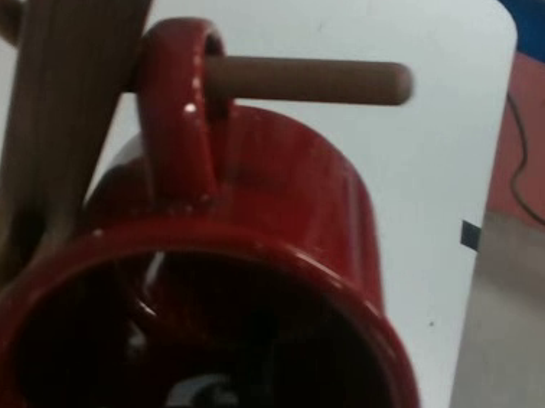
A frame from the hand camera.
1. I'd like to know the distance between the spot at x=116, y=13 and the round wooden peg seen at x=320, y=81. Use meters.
approx. 0.045 m
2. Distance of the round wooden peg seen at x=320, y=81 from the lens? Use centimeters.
approx. 18.9 cm
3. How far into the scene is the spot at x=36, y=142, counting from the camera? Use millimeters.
approx. 216 mm
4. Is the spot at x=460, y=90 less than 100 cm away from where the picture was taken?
yep
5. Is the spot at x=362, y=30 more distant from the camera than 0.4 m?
yep
